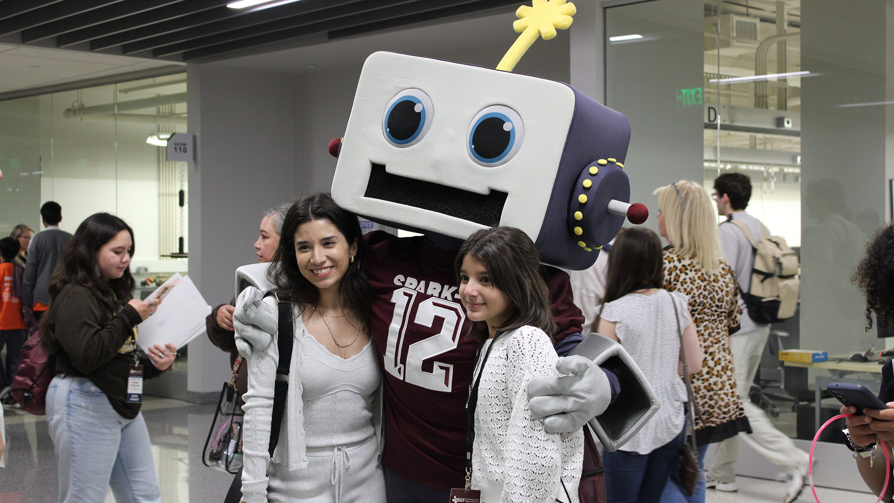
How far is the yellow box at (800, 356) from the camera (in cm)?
447.7
